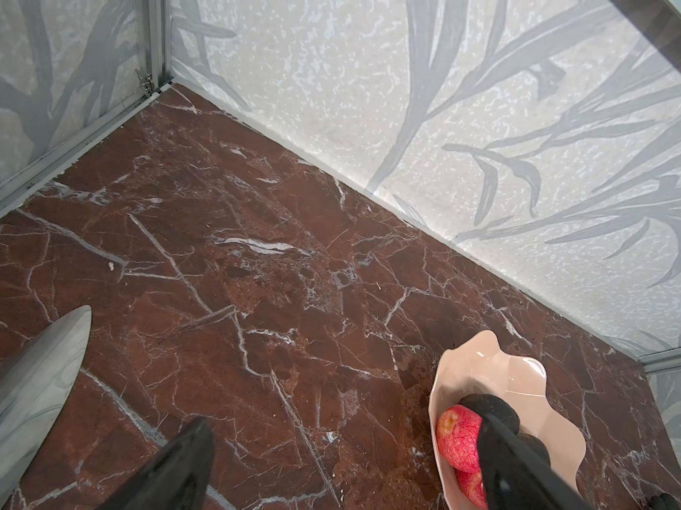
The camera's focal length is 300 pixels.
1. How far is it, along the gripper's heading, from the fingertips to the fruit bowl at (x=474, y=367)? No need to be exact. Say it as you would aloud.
twenty-five centimetres
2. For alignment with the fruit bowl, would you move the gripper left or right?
right
